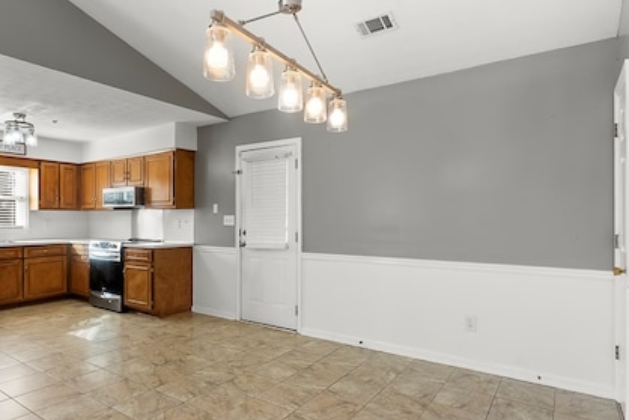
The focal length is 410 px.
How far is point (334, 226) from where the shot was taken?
4.31 metres

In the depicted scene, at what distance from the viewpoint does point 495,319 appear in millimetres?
3501

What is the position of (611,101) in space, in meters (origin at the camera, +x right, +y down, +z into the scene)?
(2.09, -0.76, 3.18)

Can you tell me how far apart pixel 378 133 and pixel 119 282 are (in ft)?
12.2

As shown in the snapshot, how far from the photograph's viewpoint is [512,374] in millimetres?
3402

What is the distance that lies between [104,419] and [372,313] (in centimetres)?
250

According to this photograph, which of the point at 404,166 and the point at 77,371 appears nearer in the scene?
the point at 77,371

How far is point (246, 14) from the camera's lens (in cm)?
334

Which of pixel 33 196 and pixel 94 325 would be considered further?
pixel 33 196

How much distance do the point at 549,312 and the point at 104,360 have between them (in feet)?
12.1

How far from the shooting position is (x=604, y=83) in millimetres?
3213

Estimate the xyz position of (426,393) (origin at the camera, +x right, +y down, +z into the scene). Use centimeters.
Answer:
(80, 134, 303)

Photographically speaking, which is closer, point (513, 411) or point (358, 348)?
point (513, 411)

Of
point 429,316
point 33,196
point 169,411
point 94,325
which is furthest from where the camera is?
point 33,196

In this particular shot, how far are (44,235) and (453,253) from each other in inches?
238

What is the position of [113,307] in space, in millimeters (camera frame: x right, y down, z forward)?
(-2669, 1301, 5175)

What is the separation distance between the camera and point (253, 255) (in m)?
4.89

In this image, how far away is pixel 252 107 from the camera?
479cm

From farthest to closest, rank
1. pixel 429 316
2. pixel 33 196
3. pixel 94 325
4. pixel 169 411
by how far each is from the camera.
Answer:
pixel 33 196 > pixel 94 325 > pixel 429 316 > pixel 169 411

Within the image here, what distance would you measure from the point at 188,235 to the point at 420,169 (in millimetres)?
3222

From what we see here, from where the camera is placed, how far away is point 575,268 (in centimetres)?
326

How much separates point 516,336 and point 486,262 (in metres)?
0.62

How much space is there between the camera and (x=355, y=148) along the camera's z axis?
4.20 metres
